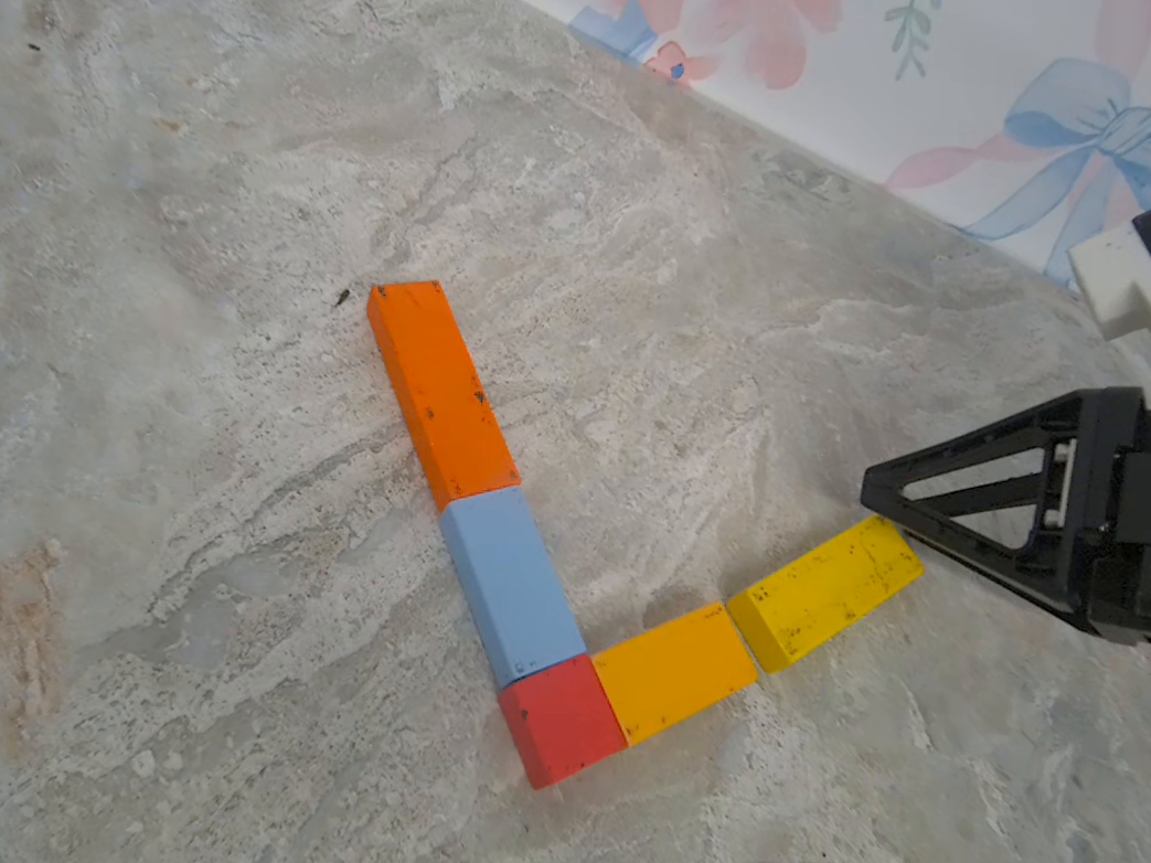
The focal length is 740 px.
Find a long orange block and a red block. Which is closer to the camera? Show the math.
Long orange block: pixel (461, 449), depth ≈ 26.4 cm
Red block: pixel (556, 706), depth ≈ 23.3 cm
Compare the depths: 23.3 < 26.4
Closer to the camera: red block
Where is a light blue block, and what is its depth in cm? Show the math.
Location: (498, 551)
Opposite edges: (481, 494), (542, 670)
Span in pixels = √((542 - 481)² + (670 - 494)²) = 186 px
True span ≈ 5.9 cm
Distance from the camera = focal length × true span / span in pixels = 740 × 5.9 / 186 = 23.5 cm
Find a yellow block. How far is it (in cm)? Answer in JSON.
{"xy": [859, 568], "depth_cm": 30.0}
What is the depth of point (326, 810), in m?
0.212
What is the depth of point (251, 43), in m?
0.344
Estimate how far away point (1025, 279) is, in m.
0.480
